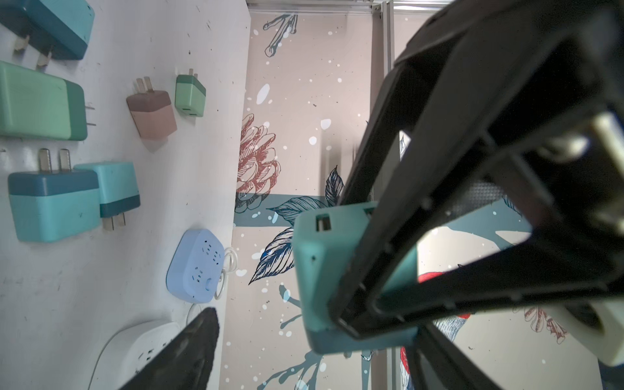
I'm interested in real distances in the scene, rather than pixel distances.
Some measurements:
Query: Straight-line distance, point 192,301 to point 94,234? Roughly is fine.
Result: Roughly 18 cm.
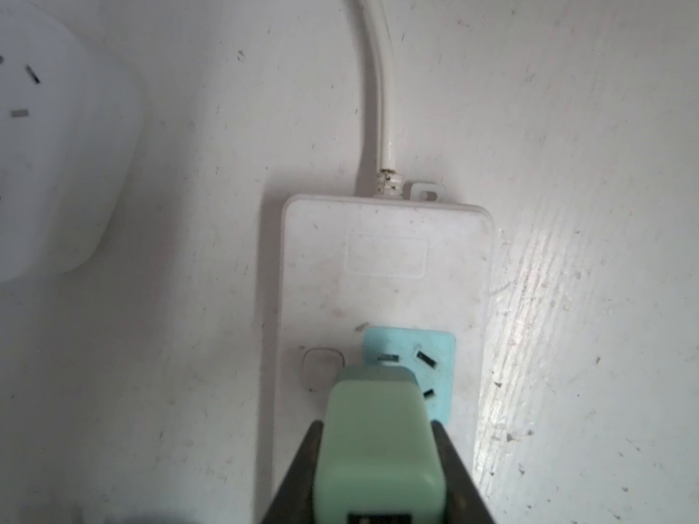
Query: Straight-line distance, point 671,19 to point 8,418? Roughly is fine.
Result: Roughly 35 cm.
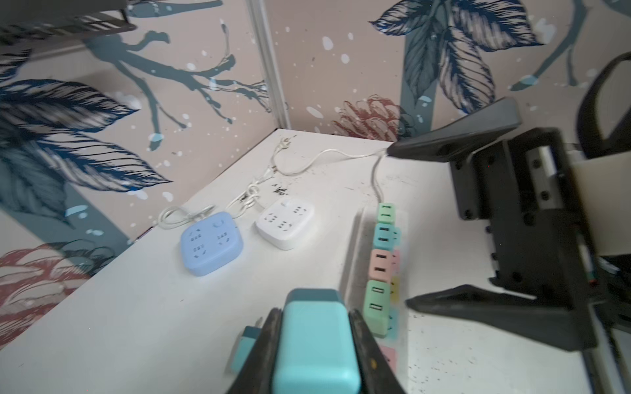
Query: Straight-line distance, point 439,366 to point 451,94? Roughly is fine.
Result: Roughly 53 cm.
